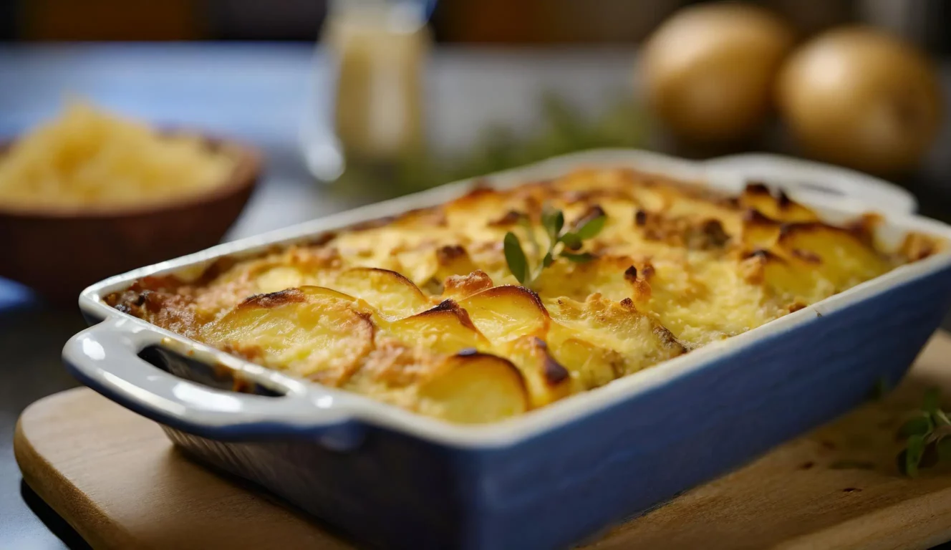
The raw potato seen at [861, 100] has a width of 6.9 centimeters.
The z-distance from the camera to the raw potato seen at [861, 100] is 80.9 centimeters.
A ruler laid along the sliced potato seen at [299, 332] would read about 4.9 centimeters.
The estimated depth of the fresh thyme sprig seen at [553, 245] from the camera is 53.4 centimeters.
